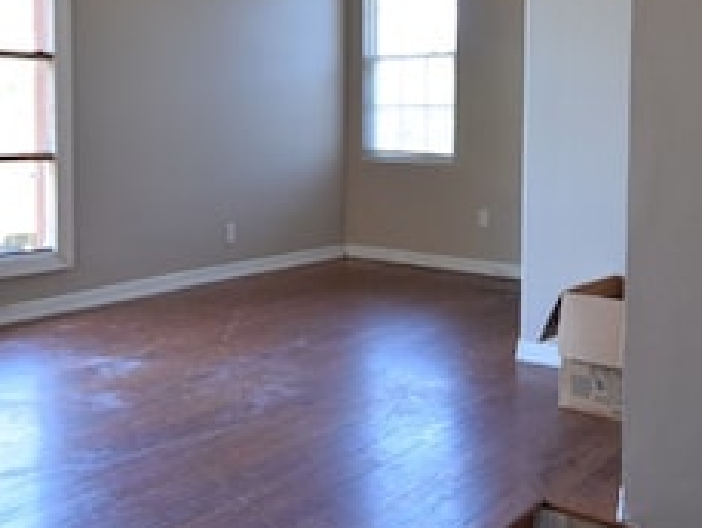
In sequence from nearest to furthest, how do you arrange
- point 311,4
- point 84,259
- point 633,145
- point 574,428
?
point 633,145 → point 574,428 → point 84,259 → point 311,4

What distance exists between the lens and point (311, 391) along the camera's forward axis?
313 cm

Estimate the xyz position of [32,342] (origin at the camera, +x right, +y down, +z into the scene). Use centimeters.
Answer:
(-147, 34, 392)

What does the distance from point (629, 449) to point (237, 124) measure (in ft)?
12.6

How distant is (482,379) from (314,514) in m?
1.28

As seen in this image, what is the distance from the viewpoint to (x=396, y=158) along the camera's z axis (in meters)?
5.77

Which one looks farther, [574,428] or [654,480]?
[574,428]

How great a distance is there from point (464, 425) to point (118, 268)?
2.70m

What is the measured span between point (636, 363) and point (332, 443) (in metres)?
1.06

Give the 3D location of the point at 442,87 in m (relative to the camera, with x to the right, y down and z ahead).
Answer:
(0.68, -1.28, 5.47)

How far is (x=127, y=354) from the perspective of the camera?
368 centimetres

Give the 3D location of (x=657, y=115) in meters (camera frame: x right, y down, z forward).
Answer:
(0.75, -0.36, 1.82)

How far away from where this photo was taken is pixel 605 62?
3086 mm

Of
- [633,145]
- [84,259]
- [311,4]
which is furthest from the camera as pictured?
[311,4]

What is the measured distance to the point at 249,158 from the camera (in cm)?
538

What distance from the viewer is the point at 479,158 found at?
209 inches

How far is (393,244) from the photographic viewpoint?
19.4ft

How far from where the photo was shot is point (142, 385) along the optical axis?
3259mm

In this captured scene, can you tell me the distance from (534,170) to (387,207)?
2.60m

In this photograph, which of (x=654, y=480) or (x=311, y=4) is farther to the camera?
(x=311, y=4)

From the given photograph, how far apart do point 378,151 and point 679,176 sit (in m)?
4.18

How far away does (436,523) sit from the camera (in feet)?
6.80

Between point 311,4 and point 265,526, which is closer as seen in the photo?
point 265,526
